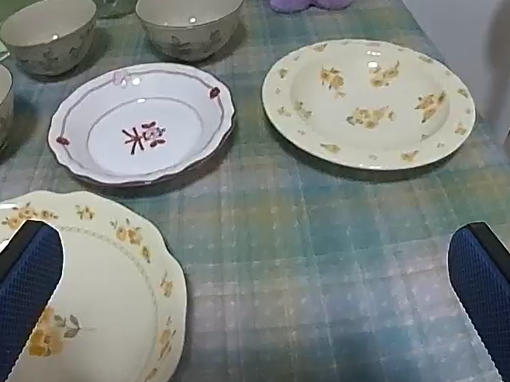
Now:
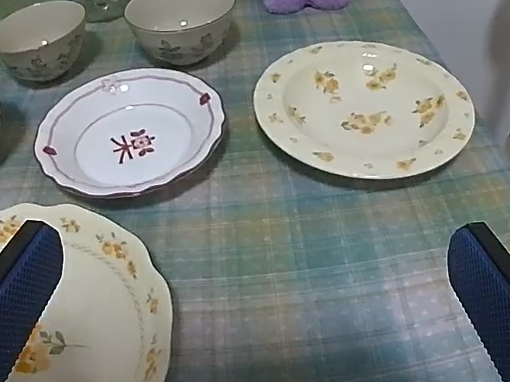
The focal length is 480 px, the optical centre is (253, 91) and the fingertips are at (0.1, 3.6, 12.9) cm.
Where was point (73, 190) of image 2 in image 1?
[86, 178]
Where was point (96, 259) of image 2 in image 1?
[110, 244]
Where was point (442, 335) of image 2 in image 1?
[444, 320]
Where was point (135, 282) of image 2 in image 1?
[149, 266]
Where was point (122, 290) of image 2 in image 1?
[136, 274]
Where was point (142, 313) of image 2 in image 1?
[156, 296]
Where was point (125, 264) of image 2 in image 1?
[139, 249]
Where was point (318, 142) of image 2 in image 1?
[324, 134]
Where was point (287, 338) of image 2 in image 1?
[294, 321]
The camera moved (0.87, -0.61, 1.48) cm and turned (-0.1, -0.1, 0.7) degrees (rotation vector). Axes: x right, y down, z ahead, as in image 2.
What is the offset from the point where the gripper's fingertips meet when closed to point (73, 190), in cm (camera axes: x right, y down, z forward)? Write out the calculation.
Same point in image 1: (86, 178)
Lens distortion: too large to triangulate
Estimated depth ≈ 35.4 cm
Right of the camera ≈ -14.2 cm
Down from the camera ≈ 7.8 cm
Offset = (right, down, depth) - fingertips = (-14.2, 7.8, 35.4) - (0.1, 3.6, 12.9) = (-14.3, 4.2, 22.5) cm
Between the fingers? no
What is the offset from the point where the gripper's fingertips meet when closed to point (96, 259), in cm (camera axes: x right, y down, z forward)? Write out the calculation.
Same point in image 1: (110, 244)
Lens distortion: too large to triangulate
Estimated depth ≈ 31.8 cm
Right of the camera ≈ -11.3 cm
Down from the camera ≈ 12.1 cm
Offset = (right, down, depth) - fingertips = (-11.3, 12.1, 31.8) - (0.1, 3.6, 12.9) = (-11.4, 8.5, 18.9) cm
Between the fingers? no
